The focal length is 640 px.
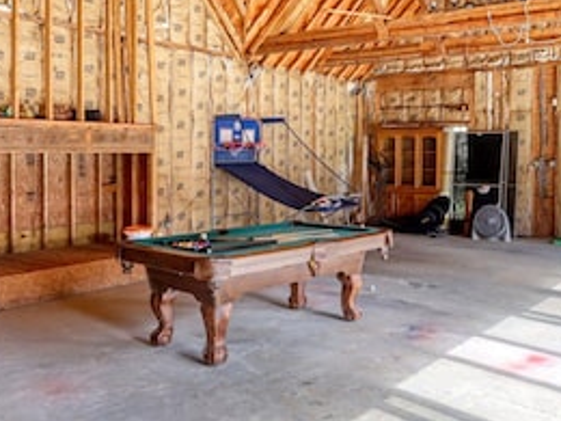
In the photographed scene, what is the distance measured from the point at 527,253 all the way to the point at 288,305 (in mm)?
5214

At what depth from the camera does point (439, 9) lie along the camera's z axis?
12.6 m

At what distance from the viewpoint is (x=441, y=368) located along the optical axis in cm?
487

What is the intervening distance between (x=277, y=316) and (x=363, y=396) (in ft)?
6.60

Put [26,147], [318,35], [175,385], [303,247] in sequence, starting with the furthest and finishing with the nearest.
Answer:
[318,35] → [26,147] → [303,247] → [175,385]

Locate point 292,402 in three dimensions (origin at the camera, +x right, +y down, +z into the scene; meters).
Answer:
(0.06, 1.20, 4.16)

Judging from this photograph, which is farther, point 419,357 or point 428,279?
point 428,279

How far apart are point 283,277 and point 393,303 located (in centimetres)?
186

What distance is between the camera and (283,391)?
434 centimetres

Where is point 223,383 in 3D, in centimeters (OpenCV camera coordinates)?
(-40, 116, 446)

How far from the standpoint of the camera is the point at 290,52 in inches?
431

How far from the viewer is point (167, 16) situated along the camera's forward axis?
30.2 ft

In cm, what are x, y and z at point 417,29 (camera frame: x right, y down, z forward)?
(185, -249, 867)

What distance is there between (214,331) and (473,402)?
181 centimetres

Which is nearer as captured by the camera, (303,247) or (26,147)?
(303,247)

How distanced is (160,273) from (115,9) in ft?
15.0

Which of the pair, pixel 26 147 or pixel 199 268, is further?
pixel 26 147

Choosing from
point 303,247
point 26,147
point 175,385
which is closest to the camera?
point 175,385

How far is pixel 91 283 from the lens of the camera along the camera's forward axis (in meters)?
7.13

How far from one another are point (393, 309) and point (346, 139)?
7410 millimetres

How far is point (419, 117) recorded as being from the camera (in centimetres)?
1321

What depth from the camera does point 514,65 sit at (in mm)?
12130

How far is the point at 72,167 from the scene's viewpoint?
25.7ft
